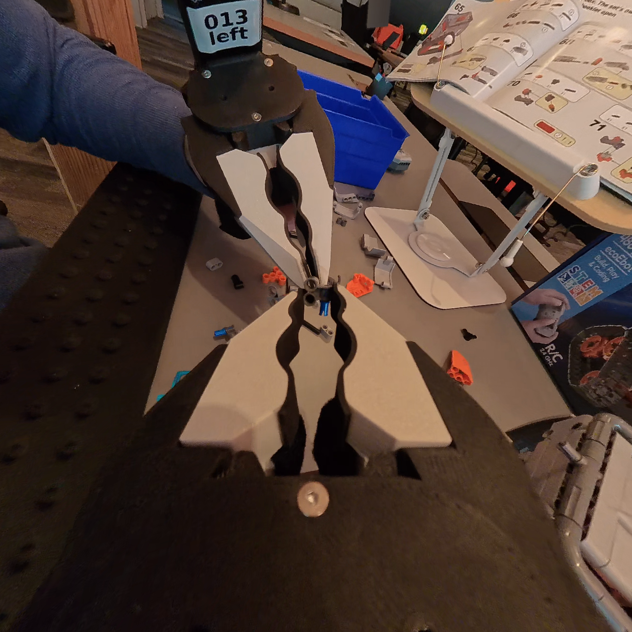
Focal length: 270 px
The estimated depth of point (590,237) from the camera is 140.7 centimeters.
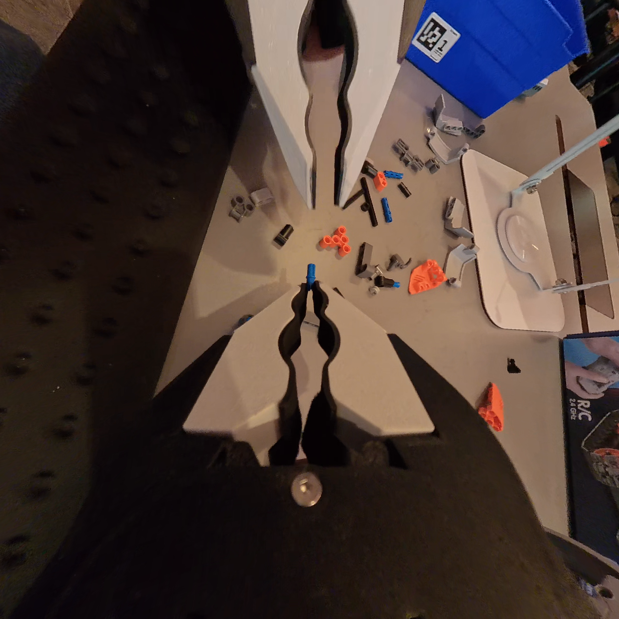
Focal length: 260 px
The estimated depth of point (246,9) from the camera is 10.4 centimeters.
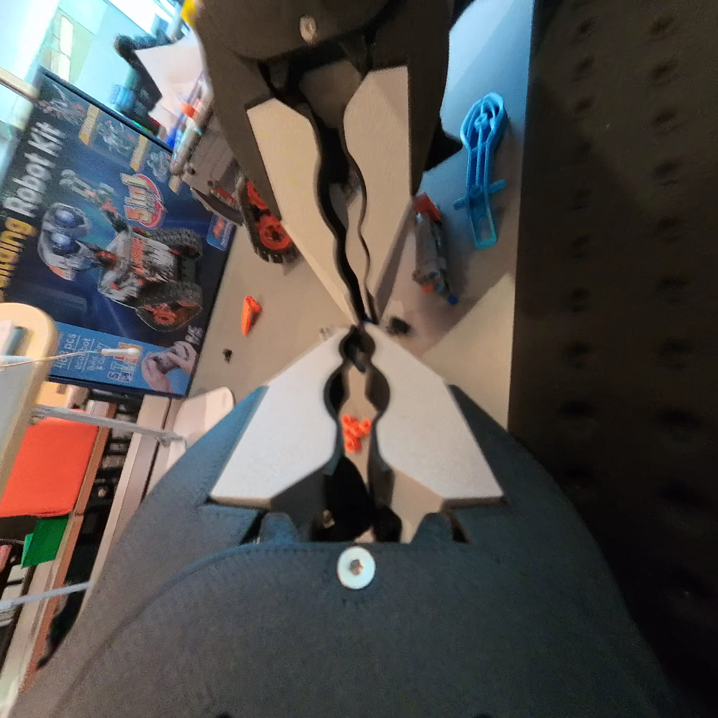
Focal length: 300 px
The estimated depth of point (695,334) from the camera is 9.1 centimeters.
